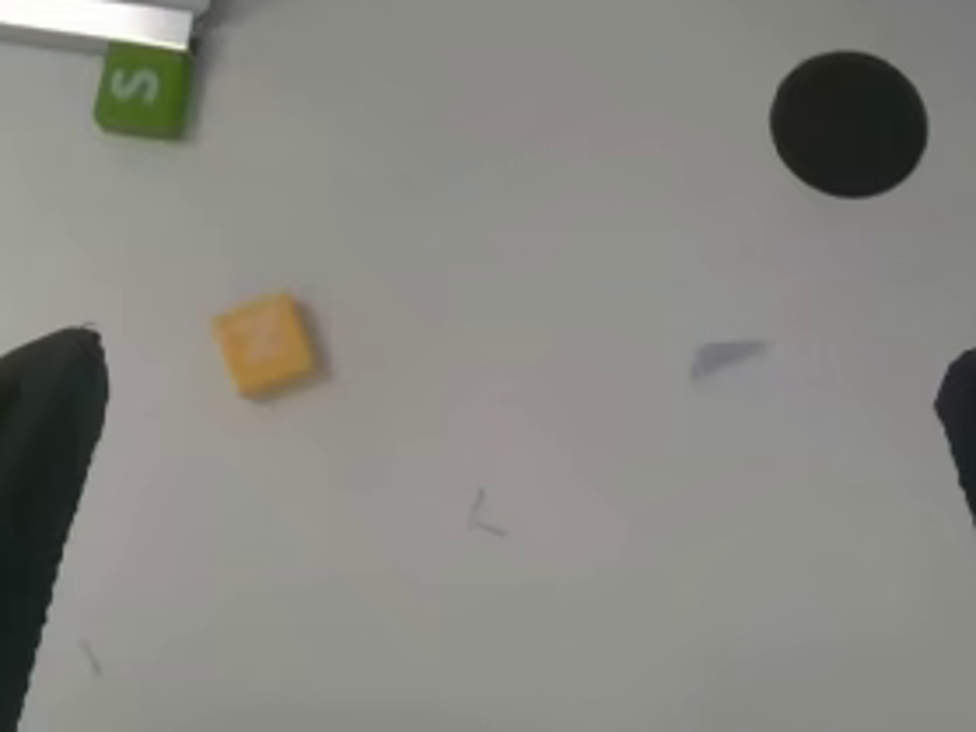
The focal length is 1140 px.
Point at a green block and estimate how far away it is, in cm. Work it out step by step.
Position in the image: (141, 110)
Edges: (98, 85), (188, 98)
Apparent size = √((188 − 98)² + (98 − 85)²) = 91 px
True size ≈ 3.4 cm
Distance from the camera = focal length × true size / apparent size = 1140 × 3.4 / 91 = 42.6 cm
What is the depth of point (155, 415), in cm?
41.8
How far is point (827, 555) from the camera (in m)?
0.406
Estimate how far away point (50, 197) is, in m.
0.432
